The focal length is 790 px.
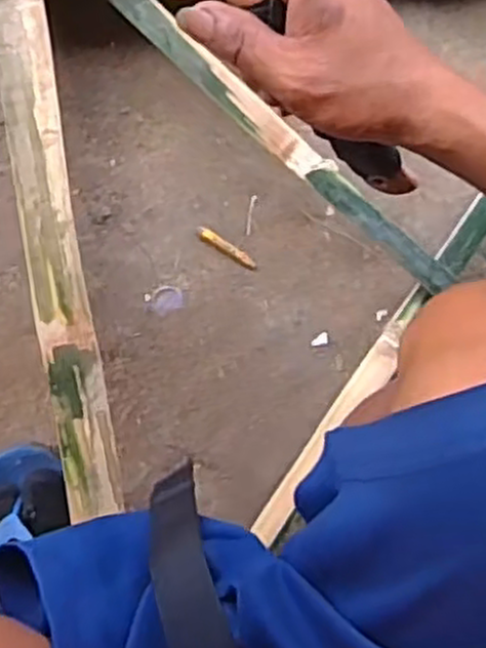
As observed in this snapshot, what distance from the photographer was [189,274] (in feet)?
2.093

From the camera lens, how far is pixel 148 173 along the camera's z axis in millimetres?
618

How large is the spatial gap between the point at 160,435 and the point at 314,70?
0.405 meters

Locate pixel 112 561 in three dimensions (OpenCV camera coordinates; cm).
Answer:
(-7.7, 13.7, 47.3)

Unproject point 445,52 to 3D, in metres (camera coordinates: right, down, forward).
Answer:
(0.166, -0.223, 0.629)

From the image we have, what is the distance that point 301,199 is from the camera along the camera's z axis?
0.635 metres

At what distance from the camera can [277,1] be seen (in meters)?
0.340

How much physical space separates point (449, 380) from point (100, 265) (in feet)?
1.364

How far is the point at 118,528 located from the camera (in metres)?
0.501

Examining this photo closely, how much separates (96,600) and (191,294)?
0.280 meters

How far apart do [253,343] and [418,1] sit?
1.024ft

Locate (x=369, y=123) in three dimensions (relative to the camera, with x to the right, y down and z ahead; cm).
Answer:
(5.6, -8.9, 34.0)

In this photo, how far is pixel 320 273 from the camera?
2.126 feet

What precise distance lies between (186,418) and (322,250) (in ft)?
0.591

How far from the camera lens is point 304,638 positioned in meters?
0.372

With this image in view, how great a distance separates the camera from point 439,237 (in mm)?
640

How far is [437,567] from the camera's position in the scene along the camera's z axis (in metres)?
0.271
